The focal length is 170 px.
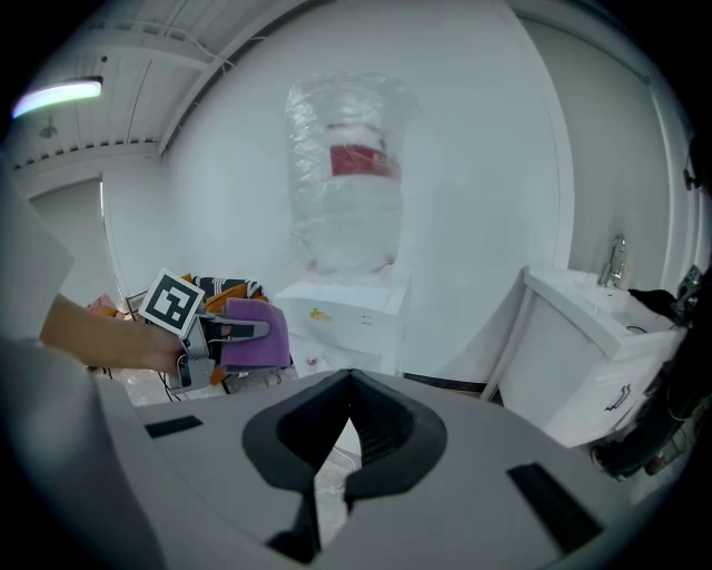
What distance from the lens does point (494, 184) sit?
469mm

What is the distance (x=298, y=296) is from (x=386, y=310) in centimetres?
18.3

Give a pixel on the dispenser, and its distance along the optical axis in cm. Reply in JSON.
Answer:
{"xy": [345, 316], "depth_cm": 30.3}

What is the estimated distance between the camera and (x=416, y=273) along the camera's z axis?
72.3cm

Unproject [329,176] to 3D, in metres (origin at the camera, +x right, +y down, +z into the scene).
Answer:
(-0.040, -0.195, 0.264)

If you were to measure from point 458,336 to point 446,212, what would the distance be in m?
0.596

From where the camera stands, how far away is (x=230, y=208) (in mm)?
1080

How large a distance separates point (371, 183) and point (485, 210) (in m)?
0.557

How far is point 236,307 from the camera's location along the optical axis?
0.239 meters

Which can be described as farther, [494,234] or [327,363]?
[494,234]

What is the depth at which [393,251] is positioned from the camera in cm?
36.8

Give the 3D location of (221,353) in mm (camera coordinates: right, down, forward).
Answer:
(-202, 104, 210)

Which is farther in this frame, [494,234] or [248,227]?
[248,227]

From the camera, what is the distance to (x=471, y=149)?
455 millimetres

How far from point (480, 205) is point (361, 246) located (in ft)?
1.875

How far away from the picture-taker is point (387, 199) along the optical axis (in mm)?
305

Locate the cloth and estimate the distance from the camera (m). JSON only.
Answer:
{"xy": [275, 349], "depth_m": 0.268}

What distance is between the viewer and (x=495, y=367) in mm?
697

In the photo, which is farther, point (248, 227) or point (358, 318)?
point (248, 227)
